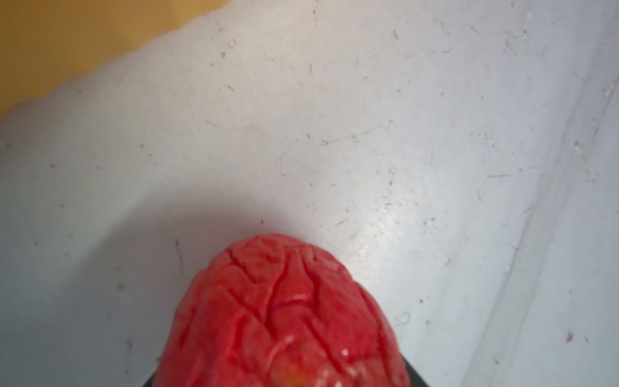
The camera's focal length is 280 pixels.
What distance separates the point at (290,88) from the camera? around 10.9 centimeters
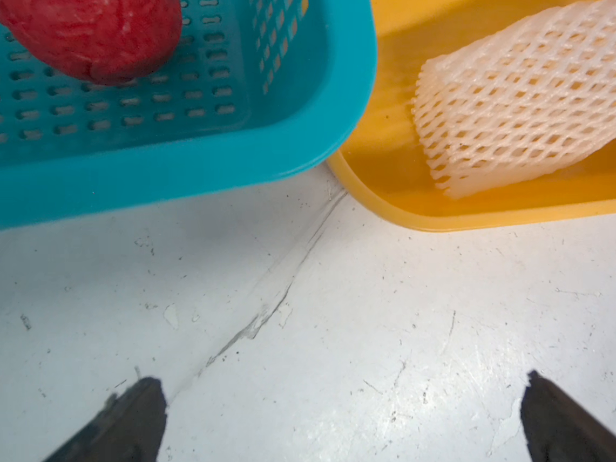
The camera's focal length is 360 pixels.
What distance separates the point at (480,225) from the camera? around 13.7 centimeters
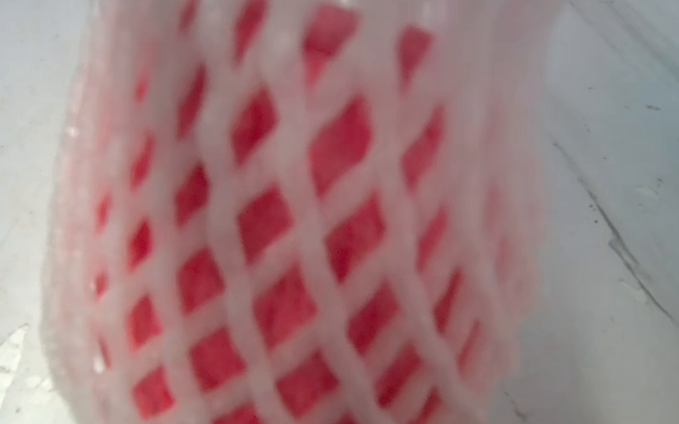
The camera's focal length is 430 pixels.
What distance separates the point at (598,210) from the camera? around 18.7 centimeters
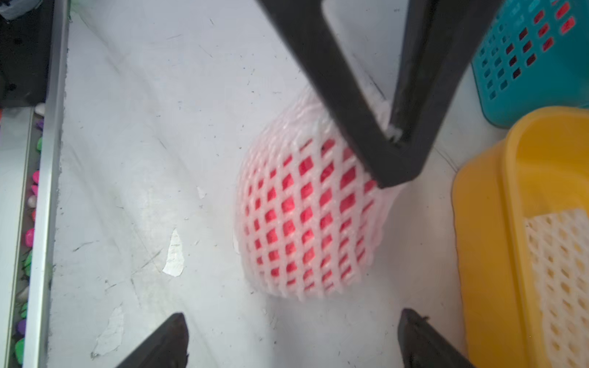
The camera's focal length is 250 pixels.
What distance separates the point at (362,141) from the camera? around 7.4 centimeters
